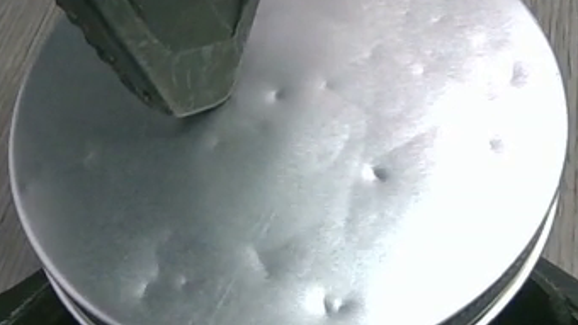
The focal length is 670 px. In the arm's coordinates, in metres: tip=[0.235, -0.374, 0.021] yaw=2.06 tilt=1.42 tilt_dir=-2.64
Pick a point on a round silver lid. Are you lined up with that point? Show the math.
Round silver lid: at (311, 223)
Where the gripper would land, going straight down: (311, 253)
Error right in the image ≈ 0.006 m
Error up in the image ≈ -0.023 m (as if seen from straight overhead; perspective puts the point's pixel above the landing spot)
Image right, in the arm's axes = (cos(yaw), sin(yaw)) = (cos(2.06), sin(2.06)) = (-0.470, 0.883)
Image up, in the arm's axes = (-sin(yaw), cos(yaw)) = (-0.883, -0.470)
Move = error right * image right + error up * image up = 0.006 * (-0.470, 0.883) + (-0.023) * (-0.883, -0.470) = (0.017, 0.016) m
Target = tip + move = (0.235, -0.374) + (0.017, 0.016) = (0.252, -0.358) m
Length of the move = sqrt(0.017^2 + 0.016^2) = 0.023 m
Lined up (within 0.02 m)? 0.023 >= 0.02, so no
